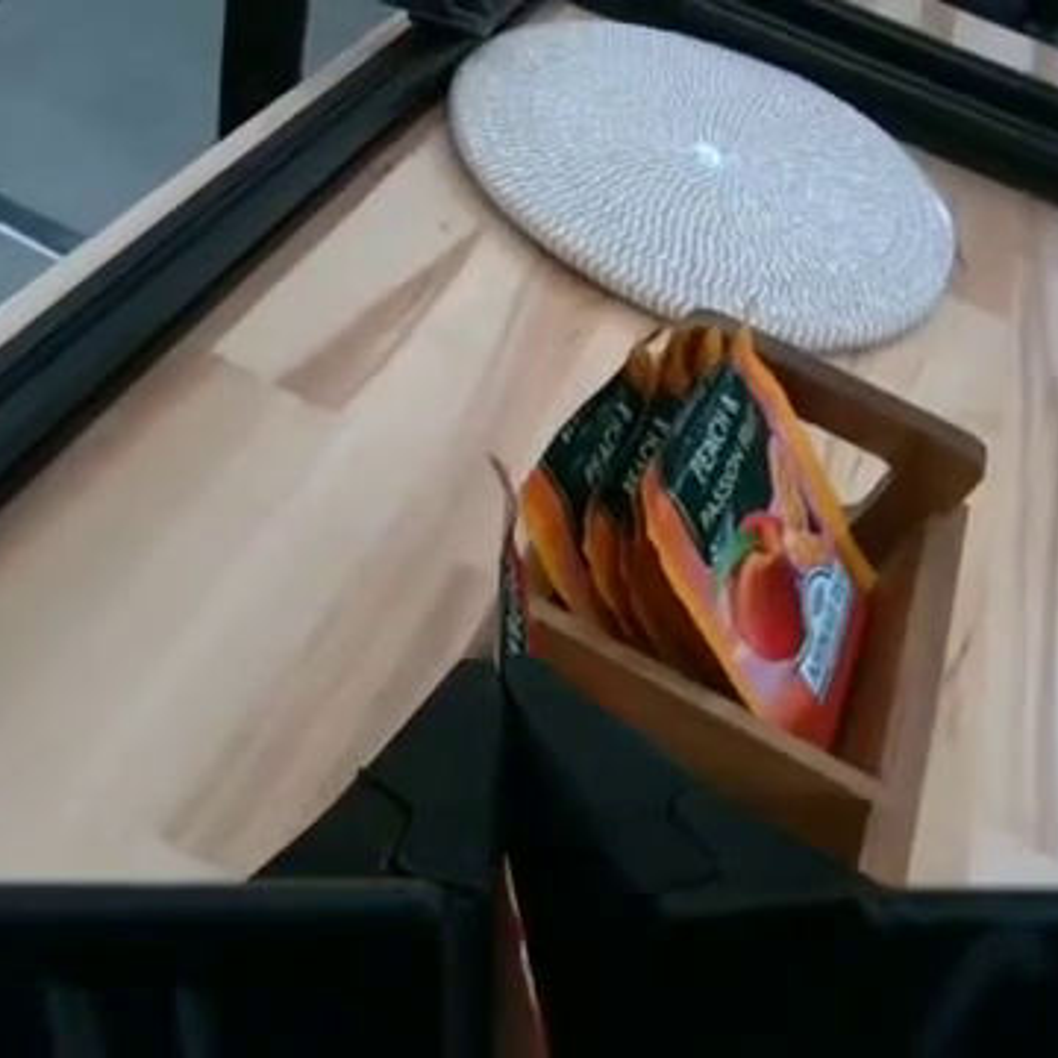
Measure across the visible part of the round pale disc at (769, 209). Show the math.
Actual size: about 19.1 cm
Edge pixels: (452, 96), (947, 273)
Size in the image = sqrt((947 - 452)^2 + (273 - 96)^2) = 526 px
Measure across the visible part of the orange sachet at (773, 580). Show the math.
Actual size: about 6.5 cm
Edge pixels: (687, 408), (840, 713)
Size in the image = sqrt((840 - 687)^2 + (713 - 408)^2) = 341 px
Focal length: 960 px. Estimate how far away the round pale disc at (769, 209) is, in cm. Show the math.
Depth = focal length * actual size / size in the image = 960 * 19.1 / 526 = 34.9 cm
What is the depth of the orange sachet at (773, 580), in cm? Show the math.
Depth = focal length * actual size / size in the image = 960 * 6.5 / 341 = 18.3 cm
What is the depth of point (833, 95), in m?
0.409
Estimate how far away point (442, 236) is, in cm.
31.1
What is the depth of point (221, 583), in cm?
21.5
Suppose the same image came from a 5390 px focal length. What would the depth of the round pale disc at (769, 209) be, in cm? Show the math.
Depth = focal length * actual size / size in the image = 5390 * 19.1 / 526 = 195.7 cm
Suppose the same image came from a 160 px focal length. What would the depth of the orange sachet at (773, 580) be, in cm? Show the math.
Depth = focal length * actual size / size in the image = 160 * 6.5 / 341 = 3.0 cm
